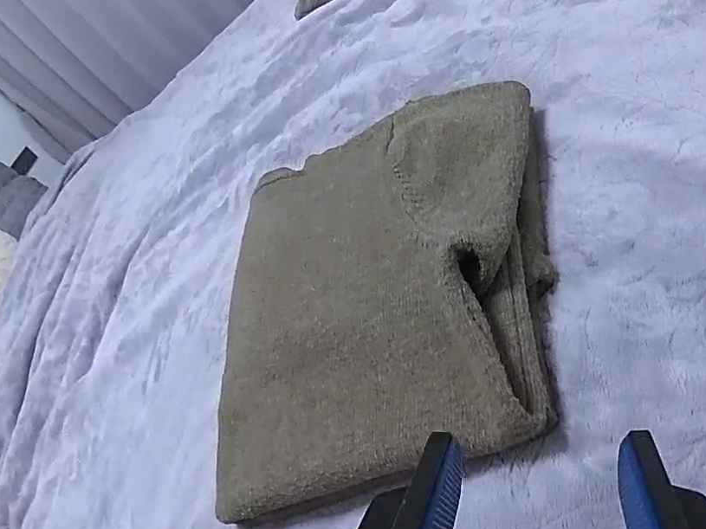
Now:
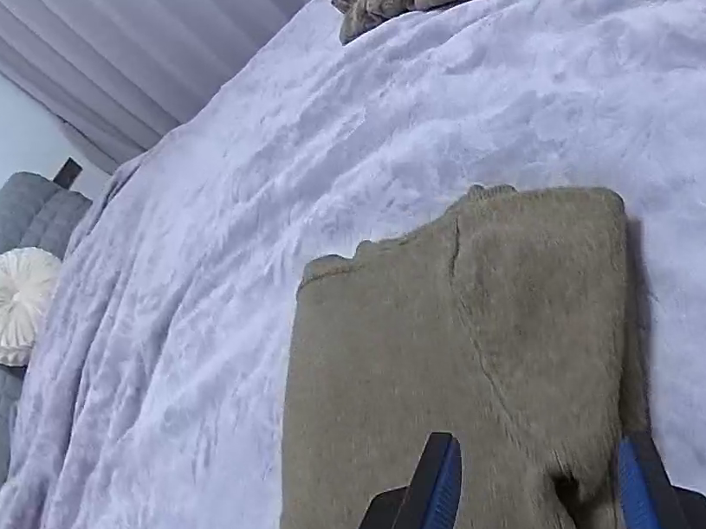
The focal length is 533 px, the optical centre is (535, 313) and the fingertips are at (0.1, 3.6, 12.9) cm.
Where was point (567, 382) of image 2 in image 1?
[474, 203]
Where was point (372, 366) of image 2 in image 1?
[313, 228]
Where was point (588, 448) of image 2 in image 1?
[488, 237]
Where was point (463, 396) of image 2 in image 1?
[389, 233]
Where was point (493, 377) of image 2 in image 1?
[414, 216]
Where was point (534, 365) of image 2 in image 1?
[450, 204]
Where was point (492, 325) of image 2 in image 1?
[416, 182]
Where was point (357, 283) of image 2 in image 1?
[304, 180]
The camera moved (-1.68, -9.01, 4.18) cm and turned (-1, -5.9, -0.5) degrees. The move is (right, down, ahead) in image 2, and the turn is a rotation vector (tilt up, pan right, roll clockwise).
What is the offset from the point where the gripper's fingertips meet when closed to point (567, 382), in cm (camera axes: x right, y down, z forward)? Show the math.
Same point in image 1: (474, 203)
Lens distortion: small
Corrected for the turn = (474, 203) rotated by (1, 5.9, 0.5) degrees = (530, 194)
Disparity in y = 194 − 382 = -188 px
Pixels from centre = 194 − 313 = -119 px
Depth = (focal length × move down − pixels from centre × move ahead) ÷ disparity = (533 × (-9.01) − (-119) × 4.18) ÷ (-188) = (-4802.33 − (-497.42)) ÷ (-188) = -4304.91 ÷ (-188) = 22.9 cm
Right of the camera = (x − centre x) × depth ÷ focal length = (567 − 535) × 22.9 ÷ 533 = 1.4 cm
Down from the camera = (y − centre y) × depth ÷ focal length = (382 − 313) × 22.9 ÷ 533 = 3.0 cm
From the fingertips = (right, down, depth) − fingertips = (1.4, 3.0, 22.9) − (0.1, 3.6, 12.9) = (1.3, -0.6, 10.0) cm
Between the fingers? no
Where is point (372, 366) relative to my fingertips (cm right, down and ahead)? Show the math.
Same point in image 1: (313, 228)
Lens distortion: noticeable, but triangulation still works here
Corrected for the turn = (313, 228) rotated by (1, 5.9, 0.5) degrees = (375, 220)
Disparity in y = 220 − 366 = -146 px
Pixels from centre = 220 − 313 = -93 px
Depth = (focal length × move down − pixels from centre × move ahead) ÷ disparity = (533 × (-9.01) − (-93) × 4.18) ÷ (-146) = (-4802.33 − (-388.74)) ÷ (-146) = -4413.59 ÷ (-146) = 30.2 cm
Right of the camera ≈ -9.6 cm
Down from the camera ≈ 3.1 cm
From the fingertips = (right, down, depth) − fingertips = (-9.6, 3.1, 30.2) − (0.1, 3.6, 12.9) = (-9.7, -0.5, 17.3) cm
Between the fingers? no
